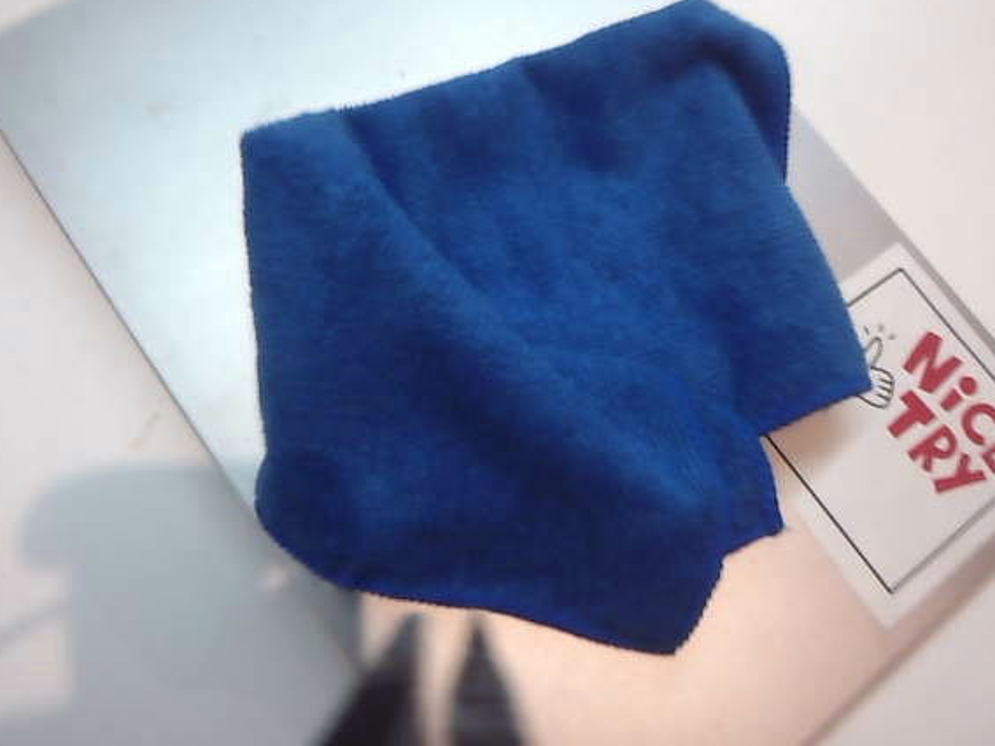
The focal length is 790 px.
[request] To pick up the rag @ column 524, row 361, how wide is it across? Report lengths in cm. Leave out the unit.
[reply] 17.1
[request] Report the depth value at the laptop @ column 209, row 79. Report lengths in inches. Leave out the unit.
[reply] 10.5
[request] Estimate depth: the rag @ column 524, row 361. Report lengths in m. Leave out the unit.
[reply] 0.195
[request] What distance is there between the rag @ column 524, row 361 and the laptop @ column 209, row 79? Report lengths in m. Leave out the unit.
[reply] 0.156
